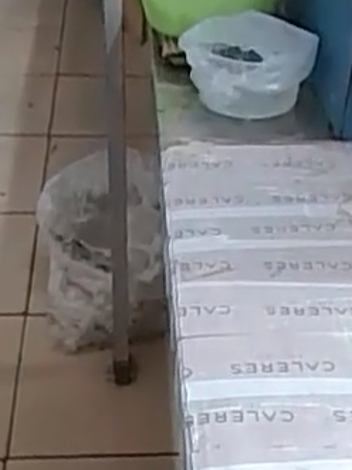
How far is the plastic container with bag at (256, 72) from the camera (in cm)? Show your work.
Edge pixels: (177, 43), (318, 43)
True span: about 13.8 cm
Span in the image = 318 - 177 = 141 px
Focal length: about 850 px
Depth = focal length * true span / span in the image = 850 * 13.8 / 141 = 83.2 cm
